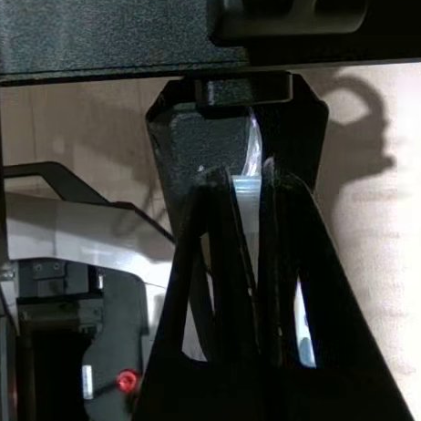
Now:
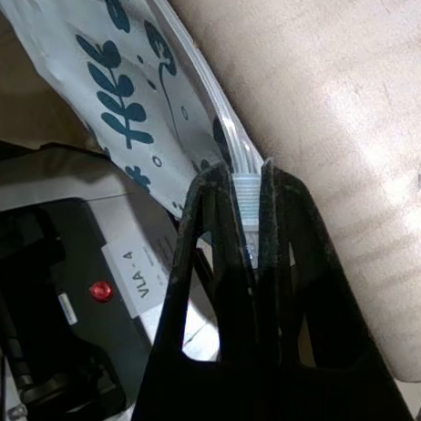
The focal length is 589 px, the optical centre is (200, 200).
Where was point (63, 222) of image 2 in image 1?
[113, 292]
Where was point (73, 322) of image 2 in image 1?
[88, 397]
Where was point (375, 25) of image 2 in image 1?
out of view
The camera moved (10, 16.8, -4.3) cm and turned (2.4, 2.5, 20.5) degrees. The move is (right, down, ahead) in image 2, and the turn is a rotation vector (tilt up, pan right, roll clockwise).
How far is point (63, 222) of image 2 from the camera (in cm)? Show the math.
Same point in image 1: (113, 292)
Lens distortion: small
Corrected for the turn = (113, 292) rotated by (-2.4, -2.5, -20.5) degrees = (129, 347)
Disparity in y = 347 − 222 = 125 px
Pixels from centre = 347 − 200 = 147 px
Depth = (focal length × move down − pixels from centre × move ahead) ÷ disparity = (589 × 16.8 − 147 × (-4.3)) ÷ 125 = (9895.2 − (-632.1)) ÷ 125 = 10527.3 ÷ 125 = 84.2 cm
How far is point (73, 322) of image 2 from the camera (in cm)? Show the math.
Same point in image 1: (88, 397)
Lens distortion: small
Corrected for the turn = (88, 397) rotated by (-2.4, -2.5, -20.5) degrees = (142, 458)
Disparity in y = 458 − 322 = 136 px
Pixels from centre = 458 − 200 = 258 px
Depth = (focal length × move down − pixels from centre × move ahead) ÷ disparity = (589 × 16.8 − 258 × (-4.3)) ÷ 136 = (9895.2 − (-1109.4)) ÷ 136 = 11004.6 ÷ 136 = 80.9 cm
